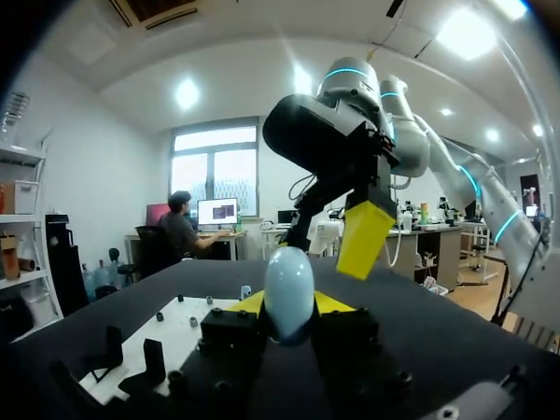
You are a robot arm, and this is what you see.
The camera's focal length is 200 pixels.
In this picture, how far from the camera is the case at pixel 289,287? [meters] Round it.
approximately 0.09 meters
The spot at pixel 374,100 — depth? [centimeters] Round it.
approximately 19 centimeters
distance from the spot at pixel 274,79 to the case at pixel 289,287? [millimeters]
approximately 2447 millimeters
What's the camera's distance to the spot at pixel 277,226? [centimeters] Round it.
approximately 230 centimeters
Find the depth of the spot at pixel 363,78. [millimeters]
approximately 210 millimeters
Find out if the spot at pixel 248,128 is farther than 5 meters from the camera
no
